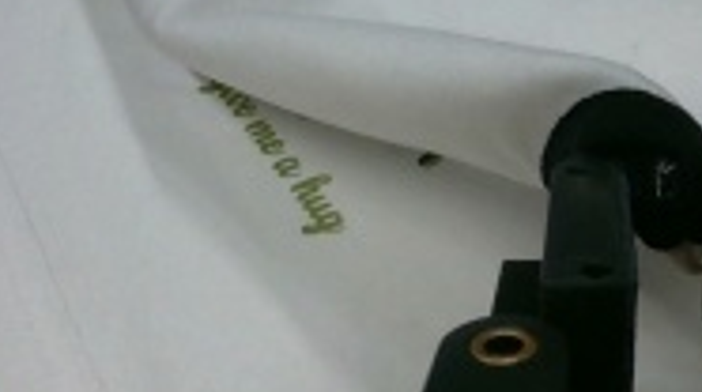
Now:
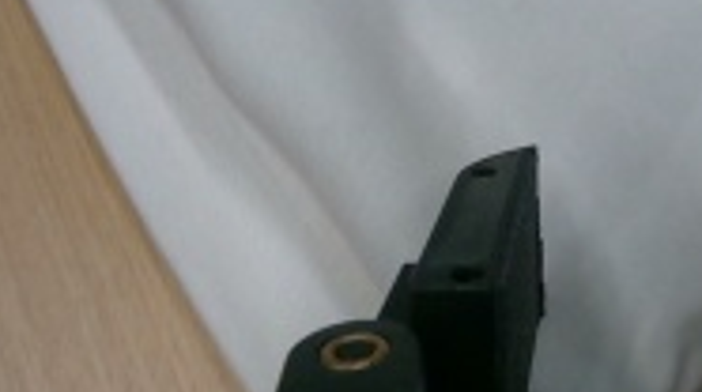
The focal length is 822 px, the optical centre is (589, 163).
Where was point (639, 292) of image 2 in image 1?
out of view
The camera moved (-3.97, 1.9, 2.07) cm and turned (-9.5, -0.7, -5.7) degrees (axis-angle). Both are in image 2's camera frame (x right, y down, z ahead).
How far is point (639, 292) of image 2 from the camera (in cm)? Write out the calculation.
Match in image 1: out of view, so can't triangulate
Depth ≈ 9.9 cm
